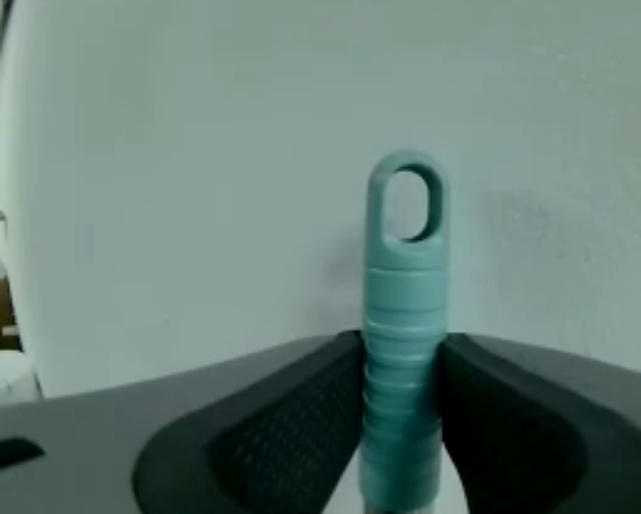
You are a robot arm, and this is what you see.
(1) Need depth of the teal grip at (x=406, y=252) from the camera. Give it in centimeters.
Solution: 10.0 cm
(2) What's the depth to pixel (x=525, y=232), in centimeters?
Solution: 9.7 cm
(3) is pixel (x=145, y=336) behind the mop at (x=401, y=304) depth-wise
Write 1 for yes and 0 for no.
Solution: 1
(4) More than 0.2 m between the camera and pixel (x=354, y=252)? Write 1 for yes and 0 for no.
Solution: 0
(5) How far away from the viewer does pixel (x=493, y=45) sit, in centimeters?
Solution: 8.9 cm
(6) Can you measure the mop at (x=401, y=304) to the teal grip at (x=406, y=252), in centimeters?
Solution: 1.5 cm
